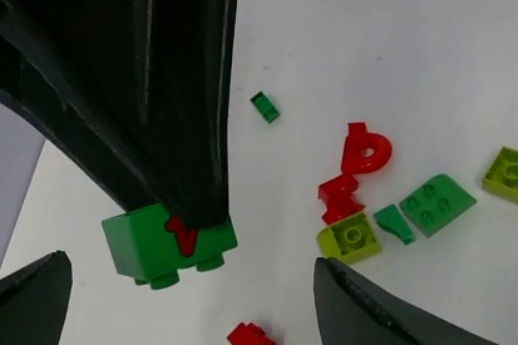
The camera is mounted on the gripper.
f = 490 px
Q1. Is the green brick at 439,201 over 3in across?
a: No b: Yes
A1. a

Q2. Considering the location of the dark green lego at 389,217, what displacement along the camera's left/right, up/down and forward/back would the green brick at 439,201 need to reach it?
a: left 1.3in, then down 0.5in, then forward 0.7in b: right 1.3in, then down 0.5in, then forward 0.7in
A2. a

